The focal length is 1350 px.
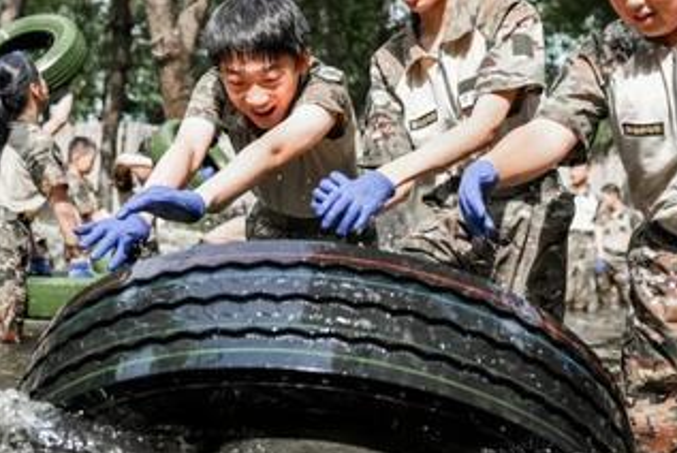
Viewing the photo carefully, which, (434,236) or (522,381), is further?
(434,236)

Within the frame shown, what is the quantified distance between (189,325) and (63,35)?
6.60 m

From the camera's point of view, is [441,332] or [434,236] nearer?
[441,332]

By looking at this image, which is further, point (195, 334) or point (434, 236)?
point (434, 236)

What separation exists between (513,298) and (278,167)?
1008 mm

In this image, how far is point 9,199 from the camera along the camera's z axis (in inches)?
306

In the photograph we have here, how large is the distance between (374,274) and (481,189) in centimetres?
49

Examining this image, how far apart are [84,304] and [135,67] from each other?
1369 inches

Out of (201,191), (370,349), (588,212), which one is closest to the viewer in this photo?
(370,349)

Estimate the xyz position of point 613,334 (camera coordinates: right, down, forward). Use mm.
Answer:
(2300, 900, 11261)

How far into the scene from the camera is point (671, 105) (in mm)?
3774

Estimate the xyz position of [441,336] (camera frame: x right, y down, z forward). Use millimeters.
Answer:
(250, 267, 3299)

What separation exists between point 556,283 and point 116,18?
23.3 m

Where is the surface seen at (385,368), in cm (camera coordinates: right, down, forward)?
(11, 34, 323)

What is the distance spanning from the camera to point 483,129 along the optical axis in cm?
404

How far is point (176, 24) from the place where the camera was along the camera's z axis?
16.0 metres

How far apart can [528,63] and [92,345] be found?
1.63 metres

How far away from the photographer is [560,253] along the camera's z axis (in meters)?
4.43

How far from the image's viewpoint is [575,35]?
77.9 ft

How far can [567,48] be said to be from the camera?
83.1 feet

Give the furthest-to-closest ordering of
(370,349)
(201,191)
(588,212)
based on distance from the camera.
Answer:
(588,212)
(201,191)
(370,349)

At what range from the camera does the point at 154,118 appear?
41.5 meters

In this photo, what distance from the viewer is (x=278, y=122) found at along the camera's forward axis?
4.31 metres
